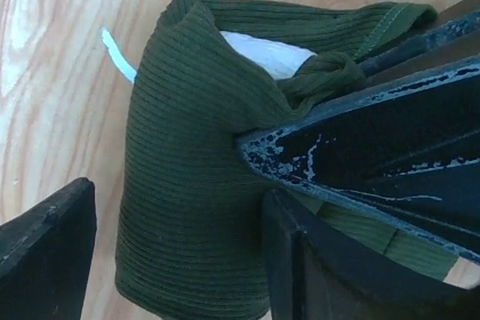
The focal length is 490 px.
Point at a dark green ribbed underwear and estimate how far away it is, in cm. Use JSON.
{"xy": [206, 96], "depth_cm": 12.9}
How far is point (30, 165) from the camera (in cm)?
16.1
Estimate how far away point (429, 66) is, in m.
0.107
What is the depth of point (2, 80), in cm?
15.1
